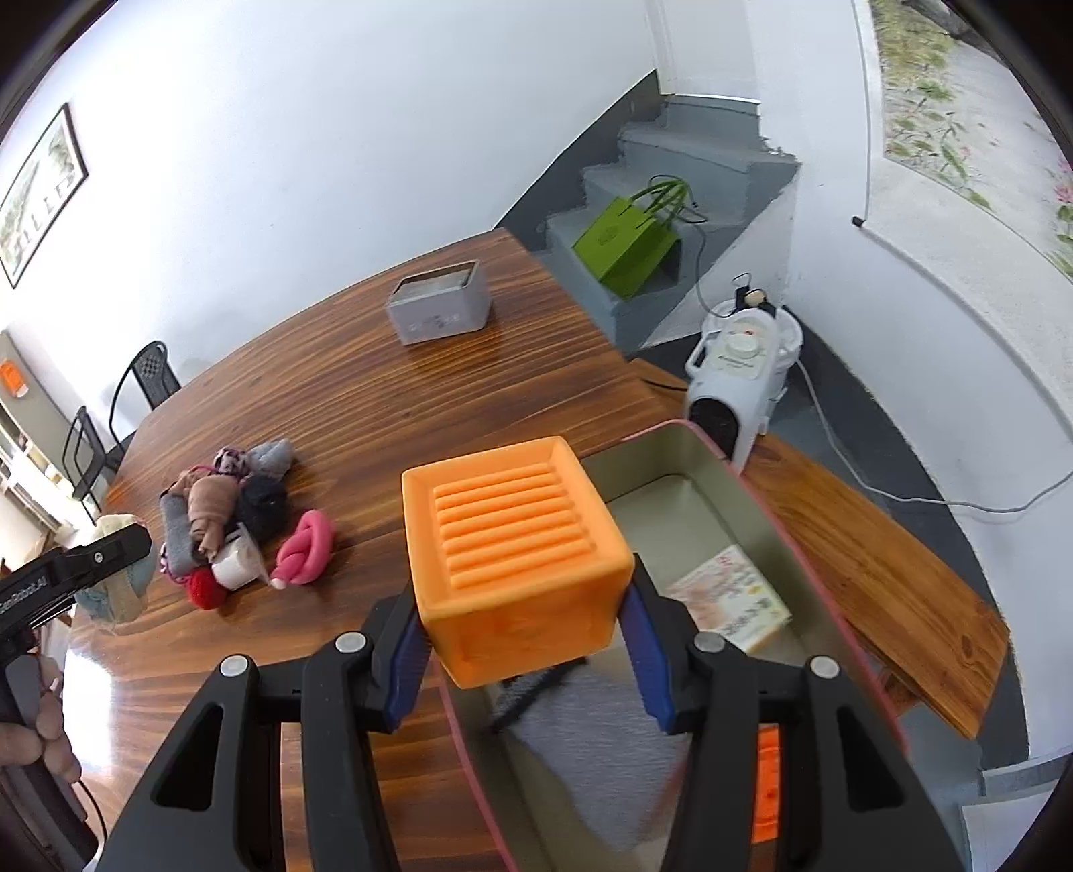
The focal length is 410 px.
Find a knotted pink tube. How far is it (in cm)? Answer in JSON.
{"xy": [303, 555], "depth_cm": 28.8}
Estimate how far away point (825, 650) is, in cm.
15.3
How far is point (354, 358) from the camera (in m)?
0.495
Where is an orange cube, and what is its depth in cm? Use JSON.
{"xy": [520, 555], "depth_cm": 10.0}
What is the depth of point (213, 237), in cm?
133.4
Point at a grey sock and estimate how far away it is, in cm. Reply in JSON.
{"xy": [184, 558], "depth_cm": 26.8}
